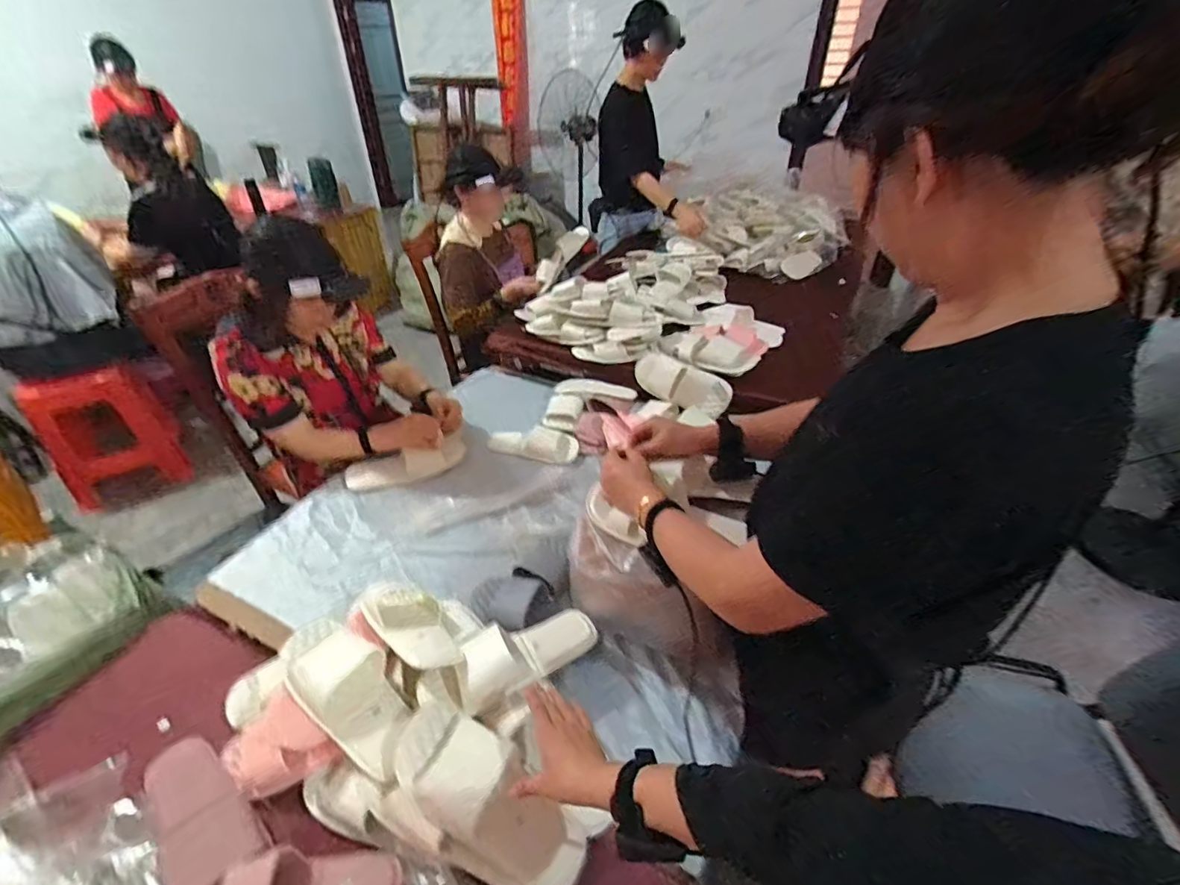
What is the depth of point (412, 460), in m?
1.161
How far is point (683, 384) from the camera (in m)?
1.294
